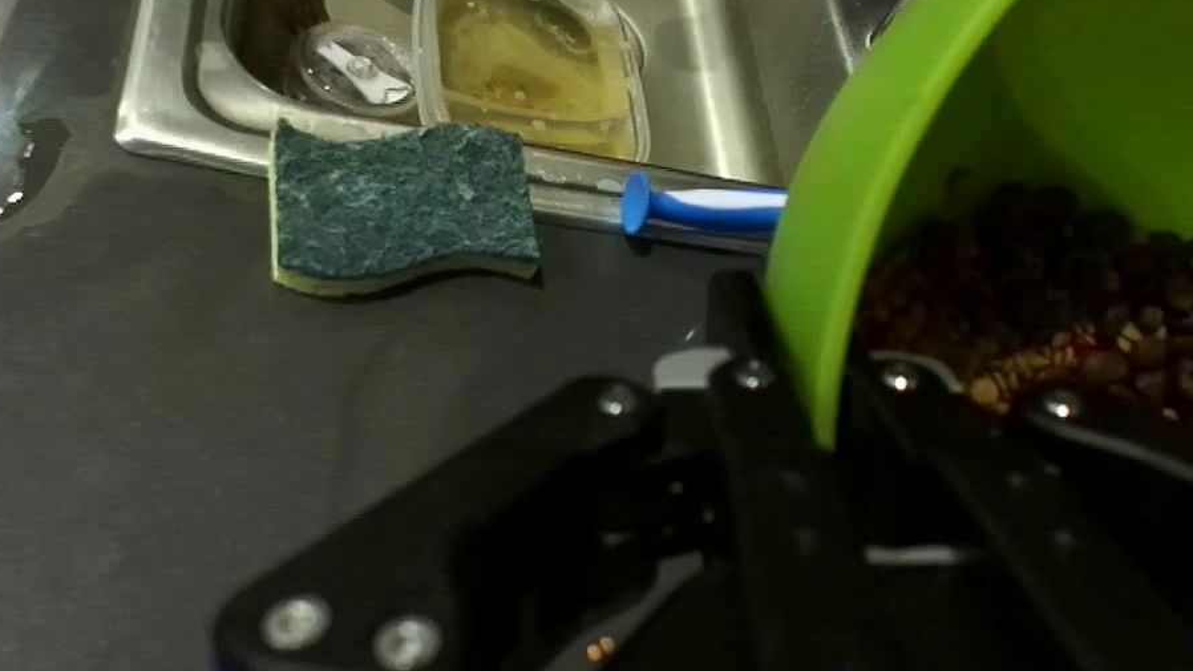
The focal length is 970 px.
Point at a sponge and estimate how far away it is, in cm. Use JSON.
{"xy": [400, 207], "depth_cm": 40.0}
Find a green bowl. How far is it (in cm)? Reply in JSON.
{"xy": [1173, 48], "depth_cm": 21.0}
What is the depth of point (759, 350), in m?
0.138
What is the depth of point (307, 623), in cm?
8.4
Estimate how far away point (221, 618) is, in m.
0.085
